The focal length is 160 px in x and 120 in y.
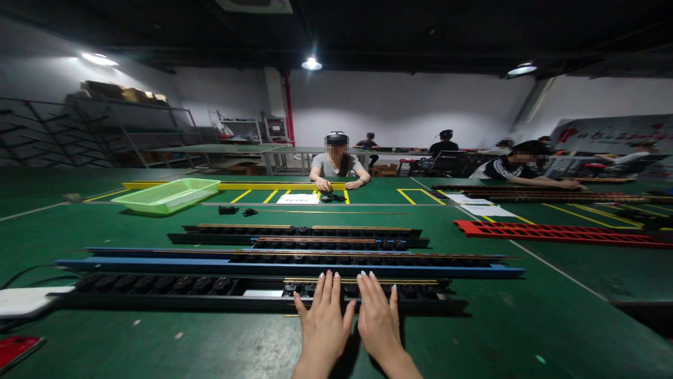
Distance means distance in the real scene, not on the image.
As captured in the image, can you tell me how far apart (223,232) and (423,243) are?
0.70 metres

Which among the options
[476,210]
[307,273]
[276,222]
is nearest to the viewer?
[307,273]

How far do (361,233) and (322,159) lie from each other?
3.606 feet

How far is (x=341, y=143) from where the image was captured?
132.2 centimetres

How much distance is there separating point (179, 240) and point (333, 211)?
59.9cm

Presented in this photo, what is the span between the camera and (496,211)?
0.90 metres

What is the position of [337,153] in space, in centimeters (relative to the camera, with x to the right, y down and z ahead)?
(-2.2, -38.8, 137.7)

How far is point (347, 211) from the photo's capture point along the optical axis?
0.81m

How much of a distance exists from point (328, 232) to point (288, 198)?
0.51m

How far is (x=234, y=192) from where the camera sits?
1.13 m

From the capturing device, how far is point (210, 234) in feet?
1.89

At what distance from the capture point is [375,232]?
1.877 ft

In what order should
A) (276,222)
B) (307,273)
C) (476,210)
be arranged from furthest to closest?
(476,210), (276,222), (307,273)

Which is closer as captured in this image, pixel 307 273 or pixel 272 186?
pixel 307 273

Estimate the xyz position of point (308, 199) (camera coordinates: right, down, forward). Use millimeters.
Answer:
(-190, 89, 969)

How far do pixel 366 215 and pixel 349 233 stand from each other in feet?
0.74

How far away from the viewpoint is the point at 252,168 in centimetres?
393.6

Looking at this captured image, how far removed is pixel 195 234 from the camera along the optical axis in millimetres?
580

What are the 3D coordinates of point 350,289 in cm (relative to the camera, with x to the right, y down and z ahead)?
(2.2, 29.2, 35.7)

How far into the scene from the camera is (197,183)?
3.678 ft

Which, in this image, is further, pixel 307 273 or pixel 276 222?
pixel 276 222

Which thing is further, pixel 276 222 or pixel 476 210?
pixel 476 210

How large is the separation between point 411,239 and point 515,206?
0.92 m
